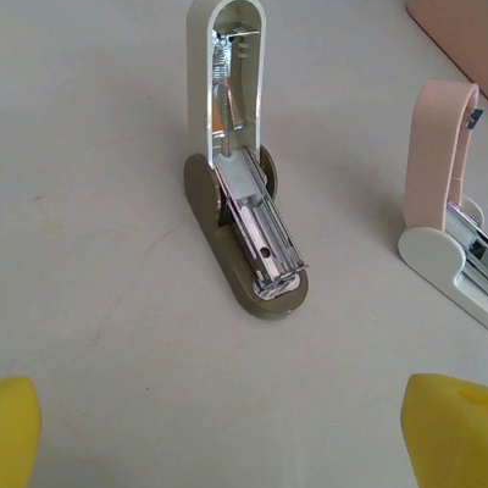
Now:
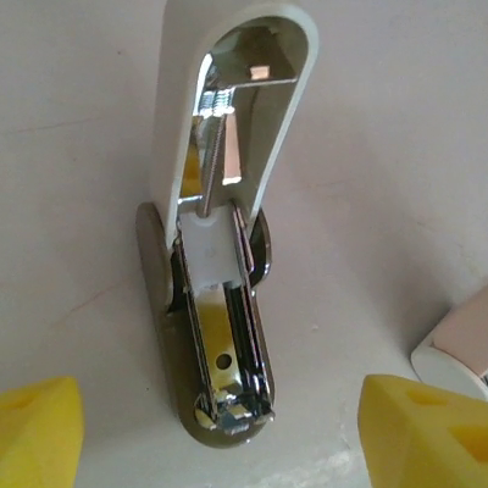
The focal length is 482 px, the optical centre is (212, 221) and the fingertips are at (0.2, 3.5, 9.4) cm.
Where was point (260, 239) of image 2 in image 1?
[267, 166]
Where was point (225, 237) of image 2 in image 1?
[243, 166]
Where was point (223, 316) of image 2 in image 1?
[257, 223]
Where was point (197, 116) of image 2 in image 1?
[213, 75]
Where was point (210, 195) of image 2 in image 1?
[229, 138]
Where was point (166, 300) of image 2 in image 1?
[216, 215]
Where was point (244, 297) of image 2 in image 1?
[267, 201]
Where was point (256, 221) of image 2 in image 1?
[261, 151]
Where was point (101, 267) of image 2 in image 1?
[166, 217]
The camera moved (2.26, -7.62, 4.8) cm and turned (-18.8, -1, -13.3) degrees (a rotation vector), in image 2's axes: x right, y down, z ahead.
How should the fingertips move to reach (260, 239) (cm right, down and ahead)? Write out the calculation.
In image 1: (267, 166)
Lens distortion: small
Corrected for the turn = (267, 166) rotated by (18.8, 1, 13.3) degrees = (313, 12)
Disparity in y = 12 − 239 = -227 px
Pixels from centre = 12 − 221 = -209 px
Depth = (focal length × move down − pixels from centre × move ahead) / disparity = (482 × (-7.62) − (-209) × 4.8) / (-227) = (-3672.84 − (-1003.2)) / (-227) = -2669.64 / (-227) = 11.8 cm
Right of the camera = (x − centre x) × depth / focal length = (260 − 212) × 11.8 / 482 = 1.2 cm
Down from the camera = (y − centre y) × depth / focal length = (239 − 221) × 11.8 / 482 = 0.4 cm
Offset = (right, down, depth) − fingertips = (1.2, 0.4, 11.8) − (0.2, 3.5, 9.4) = (1.0, -3.1, 2.4) cm
Would closing now pinch that exact spot? no
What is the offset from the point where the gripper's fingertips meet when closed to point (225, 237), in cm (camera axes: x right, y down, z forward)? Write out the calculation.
In image 1: (243, 166)
Lens distortion: small
Corrected for the turn = (243, 166) rotated by (18.8, 1, 13.3) degrees = (287, 5)
Disparity in y = 5 − 237 = -232 px
Pixels from centre = 5 − 221 = -216 px
Depth = (focal length × move down − pixels from centre × move ahead) / disparity = (482 × (-7.62) − (-216) × 4.8) / (-232) = (-3672.84 − (-1036.8)) / (-232) = -2636.04 / (-232) = 11.4 cm
Right of the camera = (x − centre x) × depth / focal length = (225 − 212) × 11.4 / 482 = 0.3 cm
Down from the camera = (y − centre y) × depth / focal length = (237 − 221) × 11.4 / 482 = 0.4 cm
Offset = (right, down, depth) − fingertips = (0.3, 0.4, 11.4) − (0.2, 3.5, 9.4) = (0.1, -3.1, 2.0) cm
Would closing now pinch that exact spot? no
